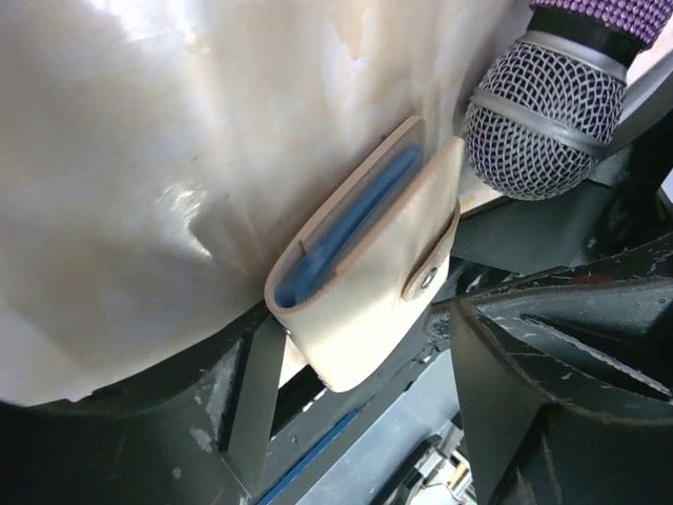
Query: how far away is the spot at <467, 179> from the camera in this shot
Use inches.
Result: 8in
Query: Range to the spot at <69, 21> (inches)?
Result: 3in
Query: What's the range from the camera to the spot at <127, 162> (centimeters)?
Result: 9cm
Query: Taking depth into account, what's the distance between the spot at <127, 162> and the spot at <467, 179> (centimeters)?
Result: 16cm
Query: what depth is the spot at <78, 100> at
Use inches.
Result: 3in
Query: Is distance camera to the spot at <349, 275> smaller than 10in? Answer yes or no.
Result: yes
